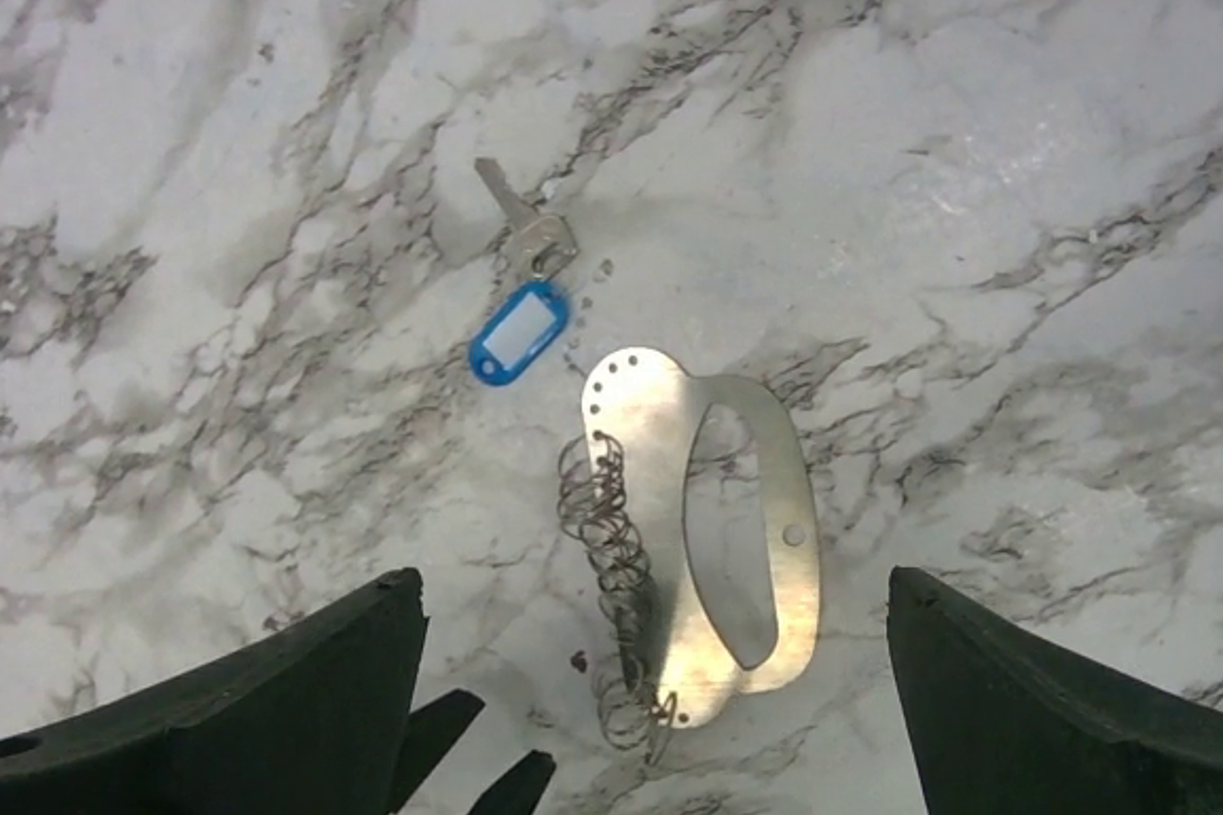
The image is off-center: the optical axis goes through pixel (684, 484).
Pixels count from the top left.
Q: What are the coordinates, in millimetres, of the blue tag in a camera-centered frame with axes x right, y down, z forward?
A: (-59, -62, 317)
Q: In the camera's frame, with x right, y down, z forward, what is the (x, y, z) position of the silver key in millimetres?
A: (-53, -90, 313)
